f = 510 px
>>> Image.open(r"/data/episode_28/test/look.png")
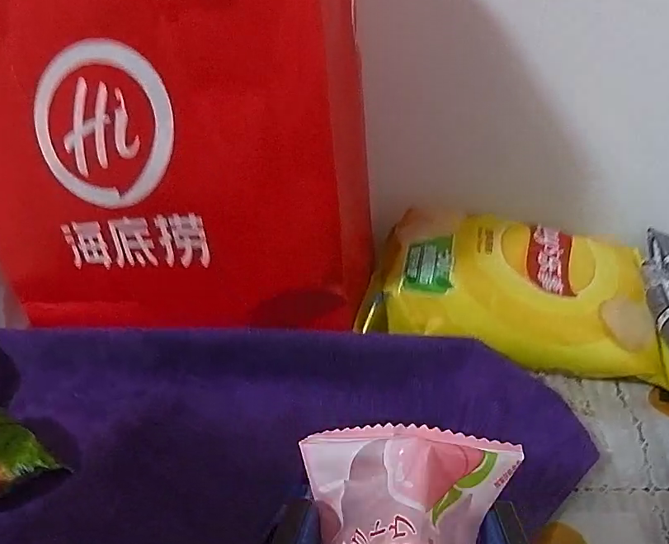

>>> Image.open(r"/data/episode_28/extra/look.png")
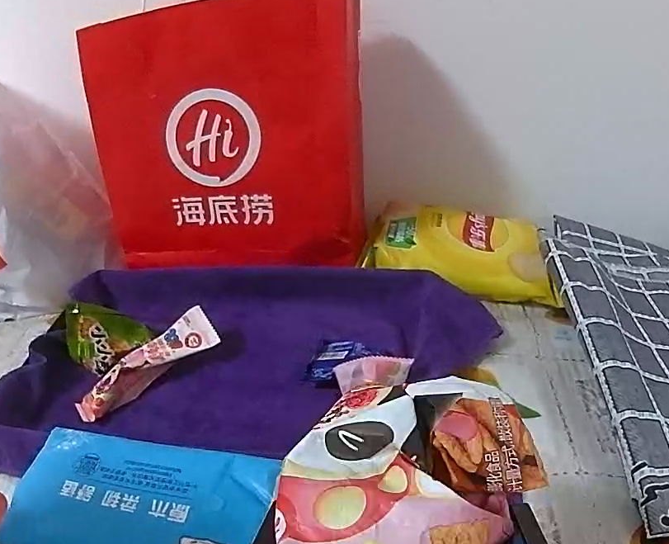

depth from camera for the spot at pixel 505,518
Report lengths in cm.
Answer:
The depth is 9.2 cm.
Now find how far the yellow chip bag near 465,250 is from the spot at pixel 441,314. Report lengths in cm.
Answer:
Just about 9.0 cm.
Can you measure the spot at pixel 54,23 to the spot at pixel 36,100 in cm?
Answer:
Just about 9.5 cm.
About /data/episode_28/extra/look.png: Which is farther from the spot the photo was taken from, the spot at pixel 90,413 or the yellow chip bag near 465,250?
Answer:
The yellow chip bag near 465,250 is the farther one.
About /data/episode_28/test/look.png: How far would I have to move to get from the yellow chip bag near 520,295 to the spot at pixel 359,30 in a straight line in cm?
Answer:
About 19.1 cm.
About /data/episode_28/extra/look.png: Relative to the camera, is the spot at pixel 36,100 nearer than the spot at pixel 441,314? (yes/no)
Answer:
No.
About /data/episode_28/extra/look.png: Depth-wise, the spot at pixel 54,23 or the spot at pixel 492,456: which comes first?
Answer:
The nearer one is the spot at pixel 492,456.
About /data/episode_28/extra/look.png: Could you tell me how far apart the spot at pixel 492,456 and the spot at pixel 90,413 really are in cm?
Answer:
It's about 32.5 cm.
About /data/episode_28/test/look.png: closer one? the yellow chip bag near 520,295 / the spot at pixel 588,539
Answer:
The closer one is the spot at pixel 588,539.
